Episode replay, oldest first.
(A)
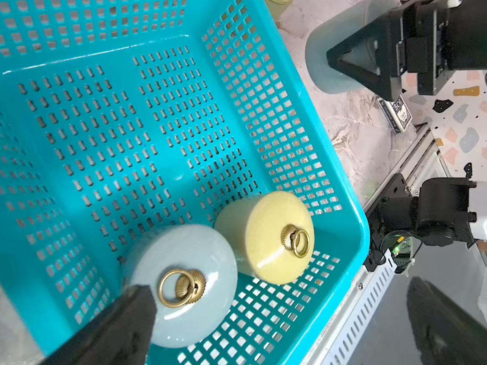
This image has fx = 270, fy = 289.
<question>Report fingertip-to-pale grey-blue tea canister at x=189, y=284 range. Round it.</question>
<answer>Around 12 cm to the pale grey-blue tea canister at x=189, y=284.</answer>
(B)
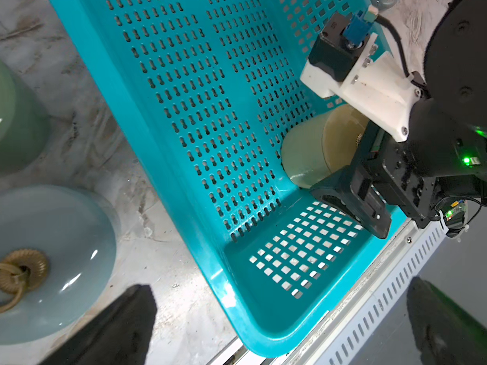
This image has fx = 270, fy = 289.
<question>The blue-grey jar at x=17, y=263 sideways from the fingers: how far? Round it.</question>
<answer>14 cm to the left, approximately.</answer>
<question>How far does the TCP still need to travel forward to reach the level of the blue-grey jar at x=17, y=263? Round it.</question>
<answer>3 cm along the approach axis.</answer>
